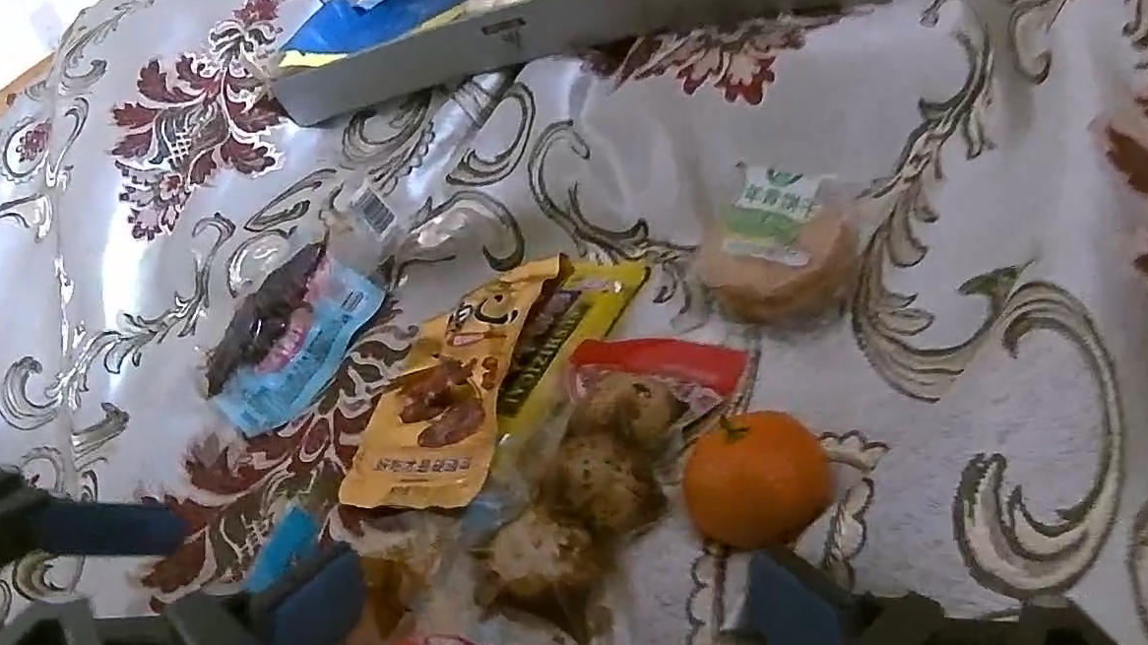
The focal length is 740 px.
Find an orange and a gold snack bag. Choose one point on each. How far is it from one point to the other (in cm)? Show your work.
Orange: at (756, 480), depth ≈ 17.0 cm
Gold snack bag: at (428, 444), depth ≈ 23.4 cm
Difference in the image plane ≈ 8.9 cm
Depth difference = 23.4 - 17.0 = 6.4 cm
Distance = √(difference in the image plane² + depth difference²) = √(8.9² + 6.4²) = 11.0 cm
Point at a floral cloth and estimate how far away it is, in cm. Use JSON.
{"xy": [1074, 377], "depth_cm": 13.6}
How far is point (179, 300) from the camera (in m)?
0.374
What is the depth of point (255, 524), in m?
0.268
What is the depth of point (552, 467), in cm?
20.4
